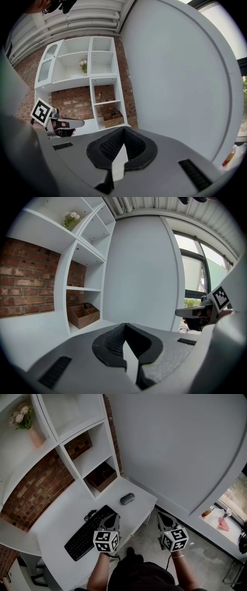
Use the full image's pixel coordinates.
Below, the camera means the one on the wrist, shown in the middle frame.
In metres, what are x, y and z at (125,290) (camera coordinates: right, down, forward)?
(0.021, -0.051, 0.729)

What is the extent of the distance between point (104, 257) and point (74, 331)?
1.809ft

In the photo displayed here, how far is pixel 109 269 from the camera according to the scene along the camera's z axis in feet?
2.62

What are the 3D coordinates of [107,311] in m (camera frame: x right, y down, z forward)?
(-0.245, 0.239, 0.814)

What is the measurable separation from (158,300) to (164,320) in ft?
0.90

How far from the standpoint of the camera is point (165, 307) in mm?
586

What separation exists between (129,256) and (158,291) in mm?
597

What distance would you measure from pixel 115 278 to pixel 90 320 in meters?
0.59

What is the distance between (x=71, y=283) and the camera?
1.415 feet

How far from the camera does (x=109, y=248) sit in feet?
2.64

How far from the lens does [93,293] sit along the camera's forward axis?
17.94 inches

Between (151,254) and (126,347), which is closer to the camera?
(126,347)

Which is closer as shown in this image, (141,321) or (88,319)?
(88,319)

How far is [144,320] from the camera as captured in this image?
660 millimetres

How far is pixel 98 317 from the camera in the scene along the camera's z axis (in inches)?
16.62

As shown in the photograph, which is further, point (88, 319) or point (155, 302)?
point (155, 302)

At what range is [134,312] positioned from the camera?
695 mm

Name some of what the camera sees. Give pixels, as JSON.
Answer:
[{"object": "wooden box", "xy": [83, 315]}]
